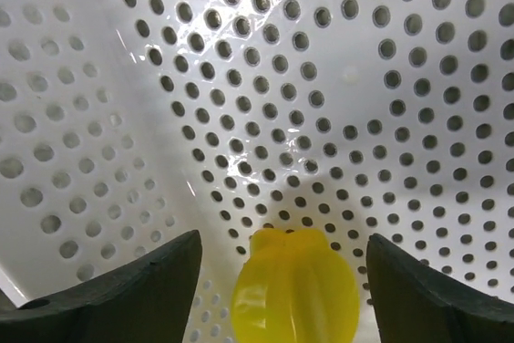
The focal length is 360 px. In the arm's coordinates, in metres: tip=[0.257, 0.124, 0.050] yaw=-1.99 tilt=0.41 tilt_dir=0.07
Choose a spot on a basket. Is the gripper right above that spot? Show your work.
Basket: pixel (403, 109)
Spot straight below the gripper: (298, 199)
Offset right in the image ≈ 0.044 m
Offset up in the image ≈ 0.047 m
Image right, in the arm's axes = (cos(yaw), sin(yaw)) = (cos(-1.99), sin(-1.99)) = (-0.407, -0.913)
Image up, in the arm's axes = (-sin(yaw), cos(yaw)) = (0.913, -0.407)
Move = offset right × image right + offset up × image up = 0.044 × (-0.407, -0.913) + 0.047 × (0.913, -0.407) = (0.025, -0.059) m
Target = tip + move = (0.257, 0.124) + (0.025, -0.059) = (0.282, 0.065) m
Length of the move = √(0.025² + (-0.059)²) = 0.064 m
Lined up (within 0.02 m)? 0.064 ≥ 0.02, so no
